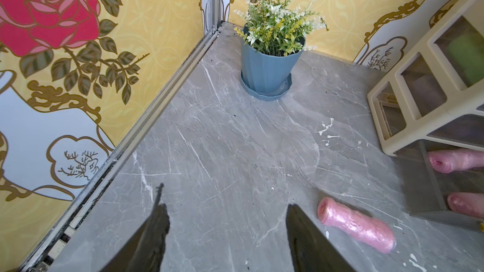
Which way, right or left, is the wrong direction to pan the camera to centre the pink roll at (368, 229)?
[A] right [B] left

B

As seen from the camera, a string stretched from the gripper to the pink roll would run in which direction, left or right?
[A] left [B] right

B

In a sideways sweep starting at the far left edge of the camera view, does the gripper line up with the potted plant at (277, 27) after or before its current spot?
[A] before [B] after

B

